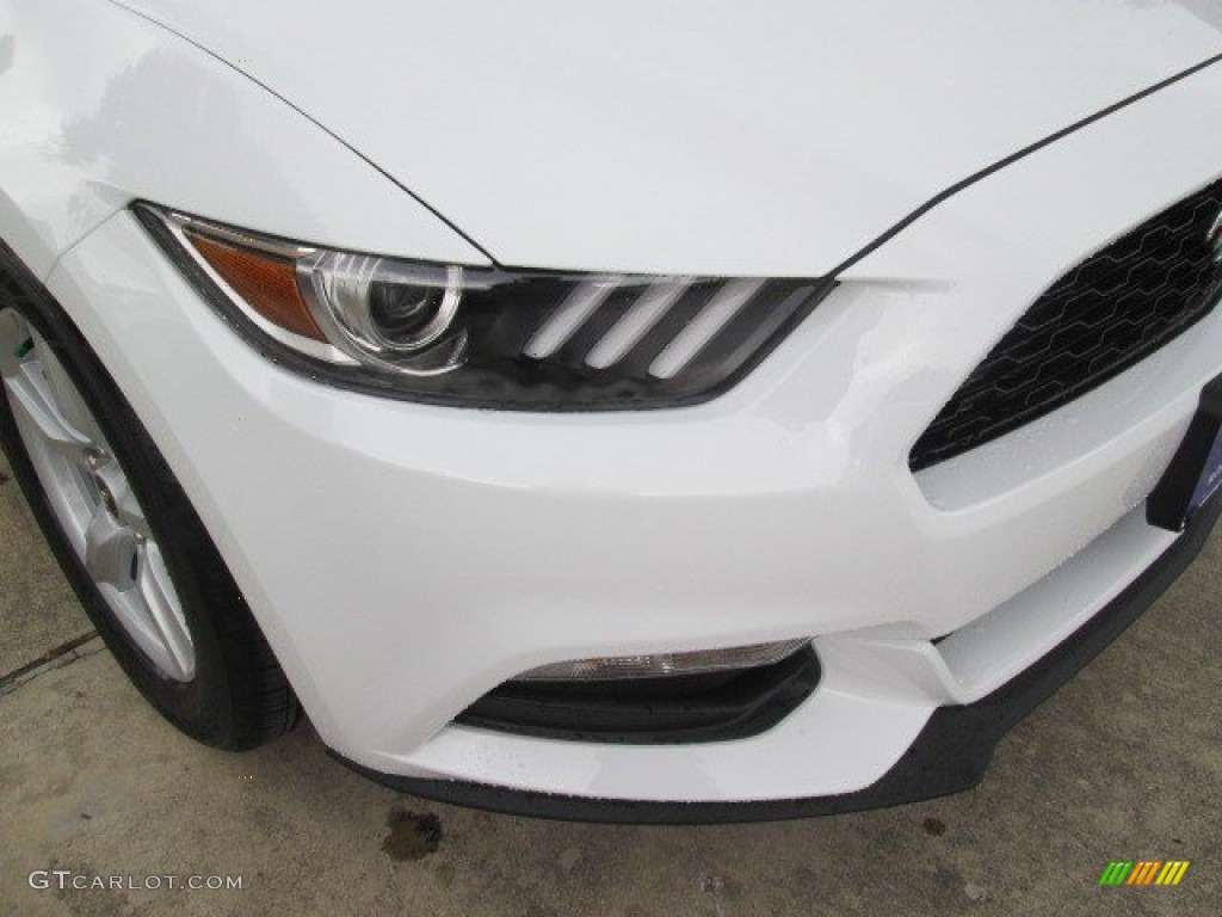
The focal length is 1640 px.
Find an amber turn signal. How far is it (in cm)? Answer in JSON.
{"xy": [260, 283], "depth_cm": 137.5}
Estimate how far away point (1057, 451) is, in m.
1.488
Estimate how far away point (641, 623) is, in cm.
136.8
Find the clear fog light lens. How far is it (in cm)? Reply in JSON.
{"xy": [664, 663], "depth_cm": 147.0}
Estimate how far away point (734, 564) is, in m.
1.345
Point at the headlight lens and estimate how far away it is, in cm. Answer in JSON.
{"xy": [482, 321], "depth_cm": 136.4}
